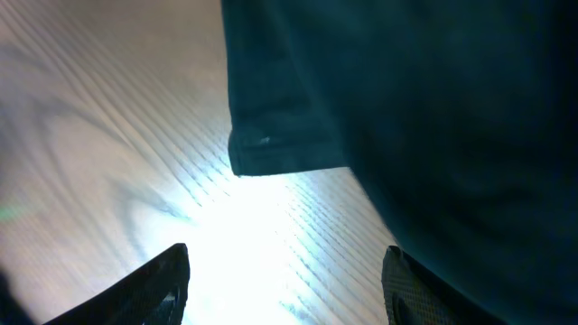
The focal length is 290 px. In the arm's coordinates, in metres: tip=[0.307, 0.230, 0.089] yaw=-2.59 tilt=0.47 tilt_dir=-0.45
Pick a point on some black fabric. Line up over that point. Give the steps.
Black fabric: pixel (436, 78)
Going straight down, the gripper lands at: (327, 210)
Error right in the image ≈ 0.060 m
Error up in the image ≈ 0.079 m
Image right, in the arm's axes = (cos(yaw), sin(yaw)) = (cos(-2.59), sin(-2.59)) = (-0.852, -0.524)
Image up, in the arm's axes = (-sin(yaw), cos(yaw)) = (0.524, -0.852)
Move = error right × image right + error up × image up = 0.060 × (-0.852, -0.524) + 0.079 × (0.524, -0.852) = (-0.010, -0.099) m
New position = tip + move = (0.307, 0.230) + (-0.010, -0.099) = (0.297, 0.131) m
Length of the move = √((-0.010)² + (-0.099)²) = 0.100 m
Lined up before moving (within 0.02 m)? 0.100 ≥ 0.02, so no
